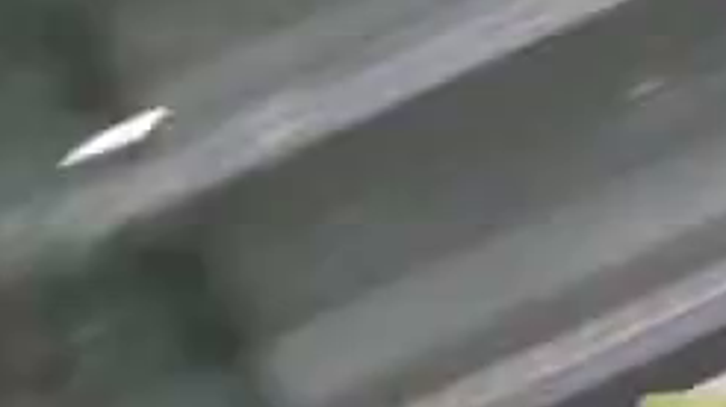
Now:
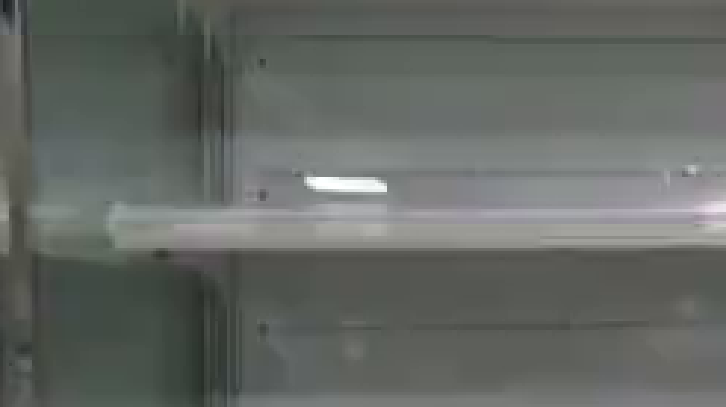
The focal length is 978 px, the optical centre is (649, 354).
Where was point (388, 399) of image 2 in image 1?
[401, 281]
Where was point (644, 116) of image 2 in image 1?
out of view
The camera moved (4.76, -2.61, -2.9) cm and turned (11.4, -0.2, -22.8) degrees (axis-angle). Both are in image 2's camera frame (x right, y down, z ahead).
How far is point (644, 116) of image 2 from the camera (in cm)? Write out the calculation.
Same point in image 1: out of view, so can't triangulate
Estimated depth ≈ 148.2 cm
